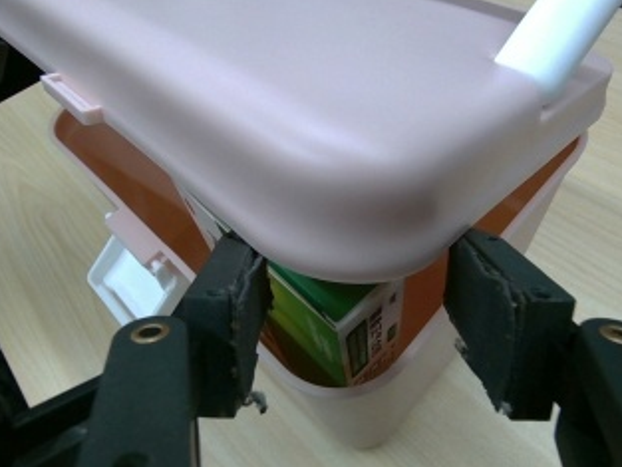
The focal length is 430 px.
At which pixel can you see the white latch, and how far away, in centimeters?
(132, 279), 18.3 centimeters

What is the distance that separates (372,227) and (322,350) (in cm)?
7.8

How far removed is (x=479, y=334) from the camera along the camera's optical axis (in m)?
0.082

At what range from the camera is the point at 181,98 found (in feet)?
0.285

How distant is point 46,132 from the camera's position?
17.16 inches

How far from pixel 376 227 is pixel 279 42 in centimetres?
5.3

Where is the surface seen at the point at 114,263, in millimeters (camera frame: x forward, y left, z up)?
(192, 87, -13)

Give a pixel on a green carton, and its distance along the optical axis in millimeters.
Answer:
[326, 318], 118 millimeters

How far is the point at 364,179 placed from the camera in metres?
0.070

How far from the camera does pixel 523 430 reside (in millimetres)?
222

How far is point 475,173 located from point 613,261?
24.7 cm

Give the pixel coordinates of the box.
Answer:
[406, 402]

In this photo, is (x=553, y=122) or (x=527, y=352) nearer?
(x=527, y=352)

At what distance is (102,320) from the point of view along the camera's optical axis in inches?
11.69

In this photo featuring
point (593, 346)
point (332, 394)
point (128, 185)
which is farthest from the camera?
point (128, 185)

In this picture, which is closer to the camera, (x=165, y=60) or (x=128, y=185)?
(x=165, y=60)

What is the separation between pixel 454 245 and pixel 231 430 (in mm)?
202

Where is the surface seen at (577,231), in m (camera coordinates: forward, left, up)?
(0.283, -0.178, 0.001)

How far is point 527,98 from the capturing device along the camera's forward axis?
89 millimetres

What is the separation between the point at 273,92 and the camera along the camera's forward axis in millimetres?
81
